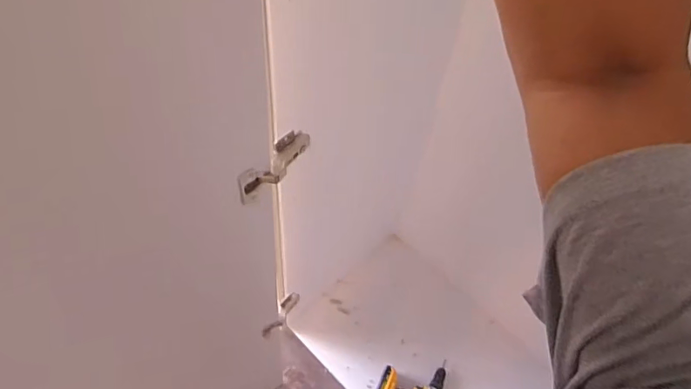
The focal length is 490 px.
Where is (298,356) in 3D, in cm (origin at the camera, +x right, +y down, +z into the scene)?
(-17.3, 59.6, 178.7)

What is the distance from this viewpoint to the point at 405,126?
1848 millimetres

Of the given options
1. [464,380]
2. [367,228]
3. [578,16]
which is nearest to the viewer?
[578,16]

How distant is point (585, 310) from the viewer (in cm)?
22.8

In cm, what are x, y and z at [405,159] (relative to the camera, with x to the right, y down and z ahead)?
(23.1, -13.5, 186.5)

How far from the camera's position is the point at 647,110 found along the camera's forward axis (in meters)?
0.236

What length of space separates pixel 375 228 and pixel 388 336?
40.9 cm

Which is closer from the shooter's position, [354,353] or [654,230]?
[654,230]

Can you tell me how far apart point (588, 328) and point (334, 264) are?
1.684 m

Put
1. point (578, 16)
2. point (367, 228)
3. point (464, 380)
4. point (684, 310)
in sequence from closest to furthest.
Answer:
point (684, 310) < point (578, 16) < point (464, 380) < point (367, 228)

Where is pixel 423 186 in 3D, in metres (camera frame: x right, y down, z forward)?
(0.299, -0.031, 1.846)

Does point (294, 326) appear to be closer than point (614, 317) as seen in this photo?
No

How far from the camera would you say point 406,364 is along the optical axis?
176.0 centimetres

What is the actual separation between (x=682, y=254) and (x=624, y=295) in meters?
0.029

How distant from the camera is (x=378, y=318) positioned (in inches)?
72.61

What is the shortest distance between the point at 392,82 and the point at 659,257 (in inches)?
65.39

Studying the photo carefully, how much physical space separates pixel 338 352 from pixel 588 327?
63.87 inches

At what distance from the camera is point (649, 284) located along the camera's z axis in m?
0.208

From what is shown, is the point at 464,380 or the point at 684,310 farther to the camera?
the point at 464,380

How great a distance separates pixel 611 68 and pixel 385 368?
5.218 ft

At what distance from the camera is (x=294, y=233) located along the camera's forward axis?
1885 millimetres

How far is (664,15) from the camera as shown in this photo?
217mm

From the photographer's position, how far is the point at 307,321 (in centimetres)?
181.7
